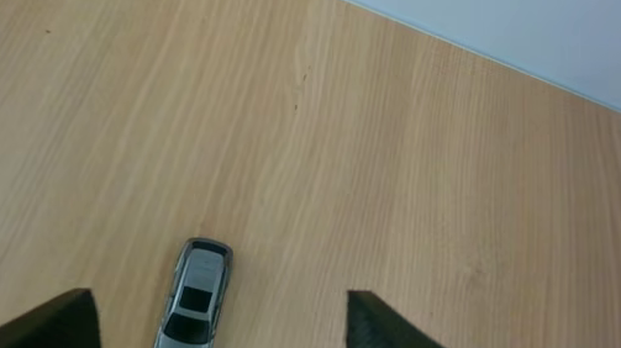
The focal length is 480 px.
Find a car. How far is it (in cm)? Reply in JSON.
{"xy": [191, 315], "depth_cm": 21.8}
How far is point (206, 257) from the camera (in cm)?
23.1
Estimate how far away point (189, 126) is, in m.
0.270
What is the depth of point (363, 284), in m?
0.266
